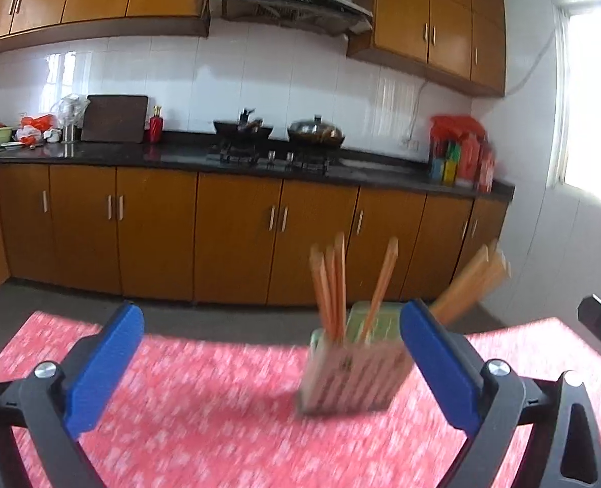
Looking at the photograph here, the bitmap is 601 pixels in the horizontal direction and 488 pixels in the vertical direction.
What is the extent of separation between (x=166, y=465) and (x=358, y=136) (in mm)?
2056

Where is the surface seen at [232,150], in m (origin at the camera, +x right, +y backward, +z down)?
(-0.348, -1.544, -0.485)

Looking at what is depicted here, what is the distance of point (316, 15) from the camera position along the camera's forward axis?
138.8 cm

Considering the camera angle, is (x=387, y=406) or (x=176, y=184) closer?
(x=387, y=406)

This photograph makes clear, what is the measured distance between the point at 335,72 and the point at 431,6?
0.807m

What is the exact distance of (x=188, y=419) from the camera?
1.066ft

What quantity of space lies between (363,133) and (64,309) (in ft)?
6.906

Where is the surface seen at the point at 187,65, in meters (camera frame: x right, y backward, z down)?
(-0.669, -1.575, -1.078)

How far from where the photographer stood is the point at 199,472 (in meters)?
0.259

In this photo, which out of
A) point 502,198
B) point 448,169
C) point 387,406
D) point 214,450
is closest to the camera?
point 214,450

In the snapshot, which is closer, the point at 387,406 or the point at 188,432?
the point at 188,432

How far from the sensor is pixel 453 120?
6.431ft

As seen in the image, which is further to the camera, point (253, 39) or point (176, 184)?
point (253, 39)

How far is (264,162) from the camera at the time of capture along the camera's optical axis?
1456 millimetres

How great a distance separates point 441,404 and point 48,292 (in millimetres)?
1896

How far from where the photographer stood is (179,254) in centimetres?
142.3

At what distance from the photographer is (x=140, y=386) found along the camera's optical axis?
0.350 meters

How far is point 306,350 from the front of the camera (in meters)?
0.499

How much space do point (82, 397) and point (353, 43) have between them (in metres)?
2.097

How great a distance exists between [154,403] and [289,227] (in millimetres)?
1207

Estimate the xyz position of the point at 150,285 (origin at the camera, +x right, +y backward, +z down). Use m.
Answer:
(-0.757, -1.449, 0.221)

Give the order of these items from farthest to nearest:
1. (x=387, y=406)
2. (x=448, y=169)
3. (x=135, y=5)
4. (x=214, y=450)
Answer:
(x=448, y=169) → (x=135, y=5) → (x=387, y=406) → (x=214, y=450)

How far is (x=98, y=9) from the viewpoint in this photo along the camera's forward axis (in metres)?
1.006
